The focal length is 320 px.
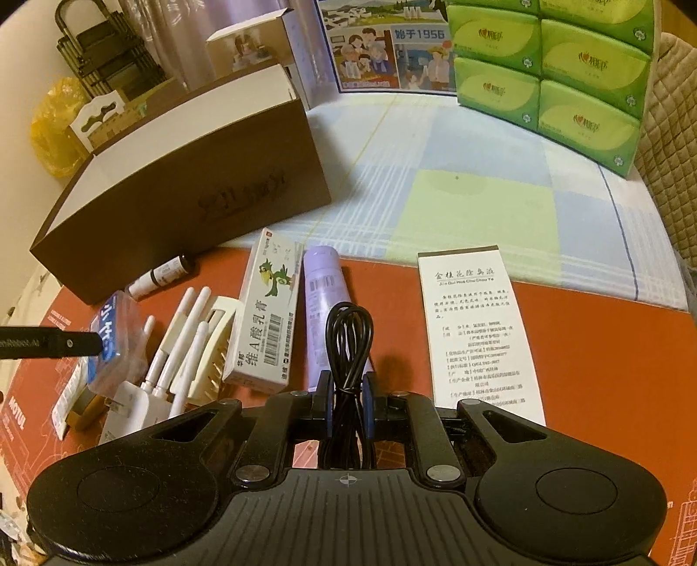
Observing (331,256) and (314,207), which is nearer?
(331,256)

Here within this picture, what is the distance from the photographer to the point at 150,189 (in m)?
0.24

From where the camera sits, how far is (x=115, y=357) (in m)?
0.20

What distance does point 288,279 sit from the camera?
247 mm

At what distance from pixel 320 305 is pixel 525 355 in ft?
0.46

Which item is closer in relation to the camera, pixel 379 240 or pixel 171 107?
pixel 379 240

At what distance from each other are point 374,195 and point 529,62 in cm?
25.9

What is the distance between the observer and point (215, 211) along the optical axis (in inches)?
11.31

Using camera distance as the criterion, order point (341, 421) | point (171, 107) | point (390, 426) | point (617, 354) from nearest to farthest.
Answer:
point (390, 426) < point (341, 421) < point (617, 354) < point (171, 107)

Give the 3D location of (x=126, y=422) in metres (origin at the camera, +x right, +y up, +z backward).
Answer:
(-0.154, -0.084, -0.177)

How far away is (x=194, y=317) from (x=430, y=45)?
18.91 inches

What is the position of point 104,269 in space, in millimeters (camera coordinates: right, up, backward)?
(-271, 36, -290)

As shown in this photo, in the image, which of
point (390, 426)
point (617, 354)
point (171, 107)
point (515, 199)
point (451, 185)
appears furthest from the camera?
point (171, 107)

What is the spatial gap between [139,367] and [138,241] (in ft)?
0.46

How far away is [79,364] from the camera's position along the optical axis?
0.824 feet

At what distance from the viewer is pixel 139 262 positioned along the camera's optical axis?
301 mm

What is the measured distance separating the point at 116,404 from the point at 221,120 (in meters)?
0.42

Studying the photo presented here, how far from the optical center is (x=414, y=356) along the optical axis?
21.4 cm

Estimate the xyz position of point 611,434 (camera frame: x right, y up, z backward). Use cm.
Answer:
(17.1, -8.6, -14.6)

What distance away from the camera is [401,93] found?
0.46 meters

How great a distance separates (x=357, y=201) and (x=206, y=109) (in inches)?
11.89

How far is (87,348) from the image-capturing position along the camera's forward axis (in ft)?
0.59

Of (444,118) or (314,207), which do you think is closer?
(314,207)
